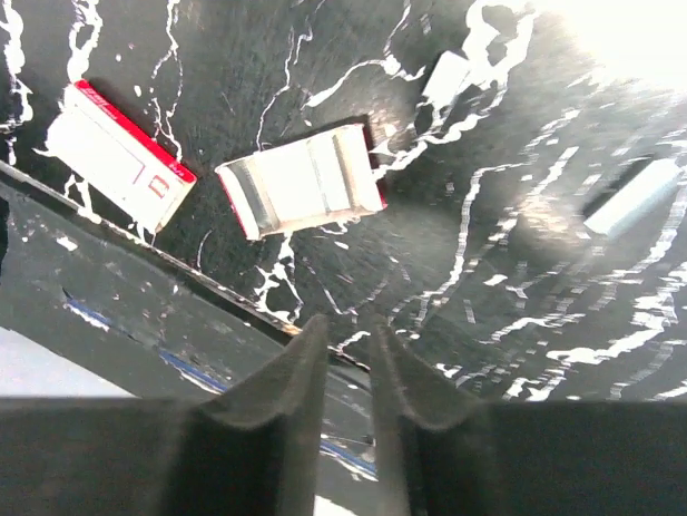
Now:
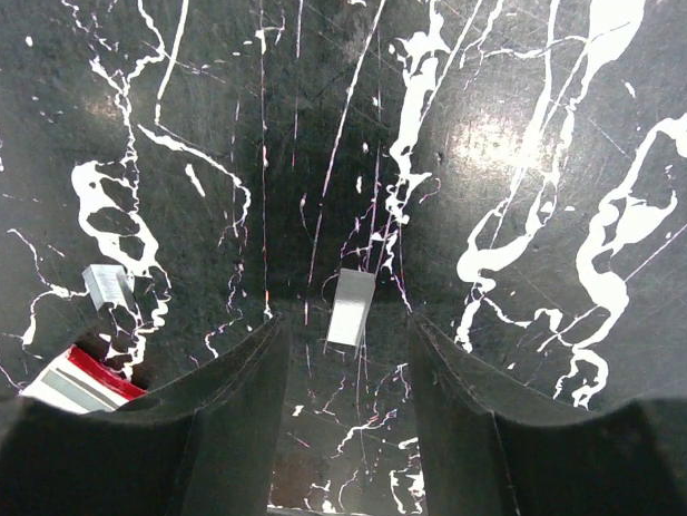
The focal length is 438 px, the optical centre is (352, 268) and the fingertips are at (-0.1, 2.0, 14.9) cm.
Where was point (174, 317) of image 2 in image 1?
[470, 137]
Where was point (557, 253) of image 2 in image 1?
out of view
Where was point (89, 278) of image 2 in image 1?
[431, 63]
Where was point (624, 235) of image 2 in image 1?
out of view
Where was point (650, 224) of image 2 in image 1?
out of view
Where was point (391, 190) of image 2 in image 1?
out of view
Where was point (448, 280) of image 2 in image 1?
out of view
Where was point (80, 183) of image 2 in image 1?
out of view
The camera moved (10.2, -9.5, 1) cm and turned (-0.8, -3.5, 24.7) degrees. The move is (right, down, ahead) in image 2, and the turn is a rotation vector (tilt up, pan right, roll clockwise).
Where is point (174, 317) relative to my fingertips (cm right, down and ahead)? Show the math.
Match in image 1: (470, 137)
Lens distortion: small
With the camera's turn undone = (470, 137) rotated by (0.8, 3.5, -24.7) degrees = (430, 85)
Disparity in x = 430 - 174 = 256 px
Pixels from centre = 430 - 352 = 78 px
Depth = (focal length * move right - pixels from centre * move ahead) / disparity = (438 * 10.2 - 78 * 1) / 256 = (4467.6 - 78) / 256 = 4389.6 / 256 = 17.1 cm
Right of the camera = (x - centre x) * depth / focal length = (174 - 352) * 17.1 / 438 = -6.9 cm
Down from the camera = (y - centre y) * depth / focal length = (317 - 268) * 17.1 / 438 = 1.9 cm
Offset = (right, down, depth) - fingertips = (-6.9, 1.9, 17.1) - (-0.1, 2.0, 14.9) = (-6.8, -0.1, 2.2) cm
Between the fingers? no
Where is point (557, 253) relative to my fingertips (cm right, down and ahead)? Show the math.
Match in image 1: out of view, so can't triangulate
Estimated depth: about 14.8 cm
Right of the camera = (x - centre x) * depth / focal length = (557 - 352) * 14.8 / 438 = 6.9 cm
Down from the camera = (y - centre y) * depth / focal length = (253 - 268) * 14.8 / 438 = -0.5 cm
Offset = (right, down, depth) - fingertips = (6.9, -0.5, 14.8) - (-0.1, 2.0, 14.9) = (7.0, -2.5, -0.1) cm
Between the fingers? no
